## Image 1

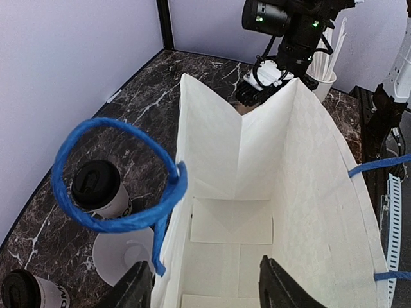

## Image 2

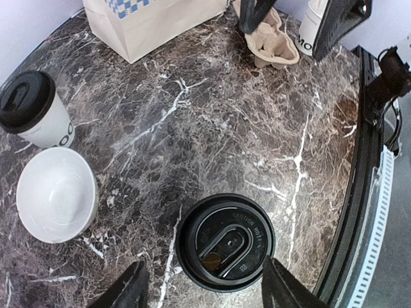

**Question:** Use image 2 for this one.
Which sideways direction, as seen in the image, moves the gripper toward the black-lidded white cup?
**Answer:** Left

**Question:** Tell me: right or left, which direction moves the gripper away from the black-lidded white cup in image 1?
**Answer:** Right

